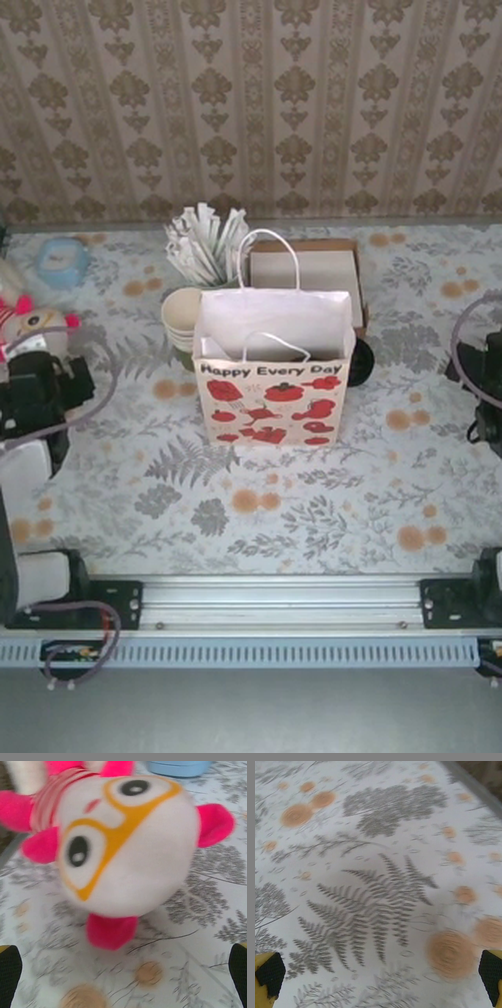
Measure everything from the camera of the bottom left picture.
pointing line of jaws within 1 cm of the pink-and-white plush toy at 124,848
Format: JSON
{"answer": false}
If I'm looking through this camera, how far away is the pink-and-white plush toy at 124,848, in centimeters? Format: JSON
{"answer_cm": 13.0}
